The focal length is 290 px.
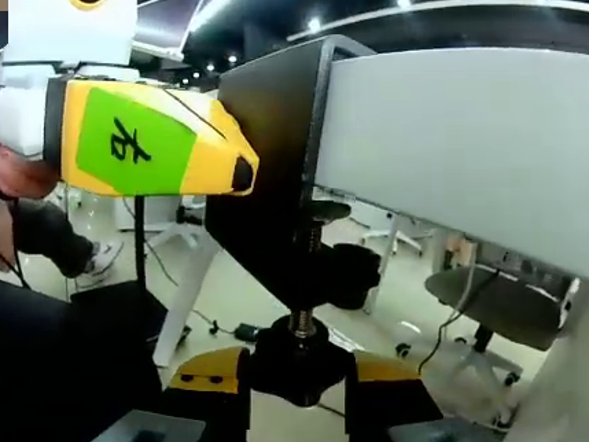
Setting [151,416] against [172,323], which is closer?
[151,416]

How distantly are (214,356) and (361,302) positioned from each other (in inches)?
57.36

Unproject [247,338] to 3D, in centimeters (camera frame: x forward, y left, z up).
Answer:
(104.2, 18.1, -45.2)

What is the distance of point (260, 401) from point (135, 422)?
86.4 centimetres

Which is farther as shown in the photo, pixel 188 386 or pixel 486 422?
pixel 486 422

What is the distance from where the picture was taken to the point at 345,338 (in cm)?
116.9

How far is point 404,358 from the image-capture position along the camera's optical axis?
3.411 ft

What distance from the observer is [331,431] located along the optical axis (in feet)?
2.208

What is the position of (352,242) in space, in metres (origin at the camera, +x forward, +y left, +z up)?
(2.713, -0.547, -0.204)

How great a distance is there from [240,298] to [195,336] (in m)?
0.391

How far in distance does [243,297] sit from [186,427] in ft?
4.488

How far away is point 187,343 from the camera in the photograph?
0.928 metres

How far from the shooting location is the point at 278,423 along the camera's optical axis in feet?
2.232

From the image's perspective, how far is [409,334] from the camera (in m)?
1.240

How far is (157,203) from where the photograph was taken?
1604 millimetres

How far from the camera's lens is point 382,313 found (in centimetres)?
142.4

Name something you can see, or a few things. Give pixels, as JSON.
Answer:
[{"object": "black clamp fixture", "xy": [269, 176]}, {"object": "white desk", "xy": [510, 155]}]
